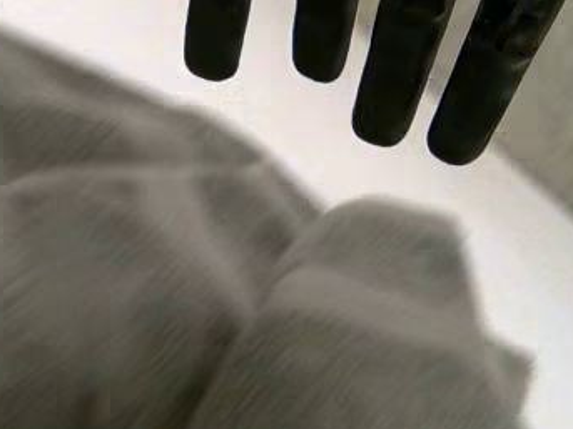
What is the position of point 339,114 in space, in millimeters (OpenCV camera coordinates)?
(49, -94, 643)

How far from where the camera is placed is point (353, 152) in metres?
0.591

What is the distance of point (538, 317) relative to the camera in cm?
50.9

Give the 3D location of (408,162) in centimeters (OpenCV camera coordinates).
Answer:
(11.0, -4.6, 62.5)

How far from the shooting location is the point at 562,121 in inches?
28.06

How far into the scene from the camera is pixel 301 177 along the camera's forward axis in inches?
20.29

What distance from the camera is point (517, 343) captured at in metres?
0.468

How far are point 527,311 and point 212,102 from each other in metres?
0.292

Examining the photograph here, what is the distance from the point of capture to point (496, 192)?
26.23 inches

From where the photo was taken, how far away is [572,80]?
0.705 meters

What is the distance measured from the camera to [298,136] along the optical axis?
568mm

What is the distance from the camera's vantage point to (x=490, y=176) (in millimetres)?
692

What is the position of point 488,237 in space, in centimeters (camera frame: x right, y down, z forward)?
(17.0, 2.1, 58.0)
